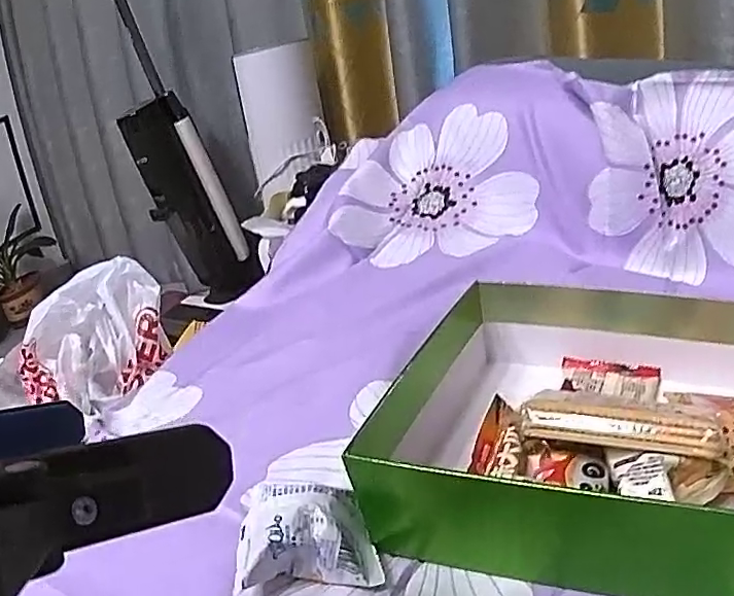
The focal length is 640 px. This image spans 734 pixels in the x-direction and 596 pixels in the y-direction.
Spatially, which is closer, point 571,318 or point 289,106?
point 571,318

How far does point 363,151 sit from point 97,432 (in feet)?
1.679

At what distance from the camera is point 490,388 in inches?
17.52

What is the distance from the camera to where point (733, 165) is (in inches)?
20.91

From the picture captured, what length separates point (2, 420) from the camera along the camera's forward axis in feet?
0.582

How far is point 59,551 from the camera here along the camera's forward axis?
90 millimetres

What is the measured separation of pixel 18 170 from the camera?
7.192 ft

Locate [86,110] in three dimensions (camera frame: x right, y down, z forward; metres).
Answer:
(-0.925, -0.650, 1.882)

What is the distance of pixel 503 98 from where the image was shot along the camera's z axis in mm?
707

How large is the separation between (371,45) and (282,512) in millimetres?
1137

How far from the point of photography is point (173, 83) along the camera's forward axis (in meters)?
1.608

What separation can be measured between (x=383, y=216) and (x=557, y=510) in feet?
1.724

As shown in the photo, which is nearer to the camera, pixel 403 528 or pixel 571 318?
pixel 403 528

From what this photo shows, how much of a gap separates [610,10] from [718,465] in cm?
90.0

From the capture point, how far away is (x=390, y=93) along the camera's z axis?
1276 mm

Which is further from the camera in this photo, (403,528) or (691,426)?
(403,528)

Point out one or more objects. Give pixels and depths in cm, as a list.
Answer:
- stick vacuum (171,158): 139.0 cm

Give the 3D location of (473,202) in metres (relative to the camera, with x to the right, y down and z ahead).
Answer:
(0.120, -0.113, 0.727)
